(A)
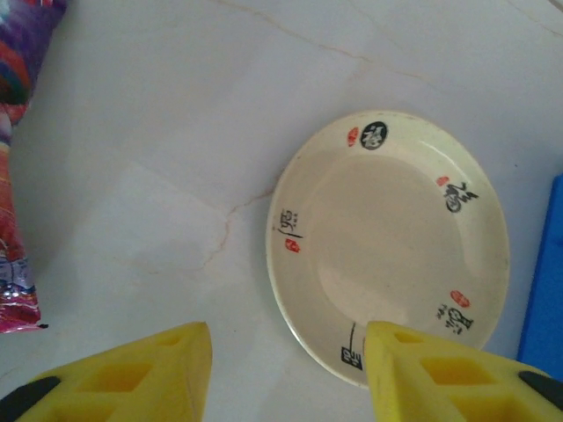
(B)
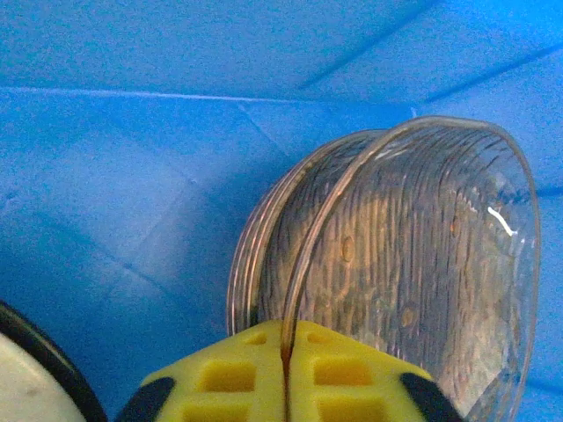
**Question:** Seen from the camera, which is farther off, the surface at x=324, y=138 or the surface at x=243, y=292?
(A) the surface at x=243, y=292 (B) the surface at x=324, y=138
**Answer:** B

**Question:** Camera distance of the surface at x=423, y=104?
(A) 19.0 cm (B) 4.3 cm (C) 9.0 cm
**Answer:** A

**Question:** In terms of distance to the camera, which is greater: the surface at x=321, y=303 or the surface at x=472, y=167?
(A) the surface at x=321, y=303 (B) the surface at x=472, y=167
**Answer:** B

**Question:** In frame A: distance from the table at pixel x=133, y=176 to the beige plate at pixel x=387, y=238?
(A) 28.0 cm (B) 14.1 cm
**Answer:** B

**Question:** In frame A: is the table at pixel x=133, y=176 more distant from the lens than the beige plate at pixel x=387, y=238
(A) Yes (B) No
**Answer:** B

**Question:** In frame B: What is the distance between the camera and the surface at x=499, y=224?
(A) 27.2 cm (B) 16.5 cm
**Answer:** B

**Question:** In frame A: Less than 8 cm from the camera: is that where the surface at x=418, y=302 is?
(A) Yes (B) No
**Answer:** B

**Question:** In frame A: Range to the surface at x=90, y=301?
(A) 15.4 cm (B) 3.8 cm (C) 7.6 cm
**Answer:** A

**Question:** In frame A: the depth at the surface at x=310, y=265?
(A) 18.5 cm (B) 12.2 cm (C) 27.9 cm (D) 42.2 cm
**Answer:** A

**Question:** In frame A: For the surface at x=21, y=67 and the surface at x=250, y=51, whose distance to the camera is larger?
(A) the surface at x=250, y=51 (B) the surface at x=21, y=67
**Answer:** A

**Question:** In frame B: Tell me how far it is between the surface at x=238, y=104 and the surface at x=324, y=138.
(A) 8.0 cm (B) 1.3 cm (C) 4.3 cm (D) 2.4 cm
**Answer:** C

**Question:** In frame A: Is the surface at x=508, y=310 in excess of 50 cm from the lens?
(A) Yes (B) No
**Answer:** B

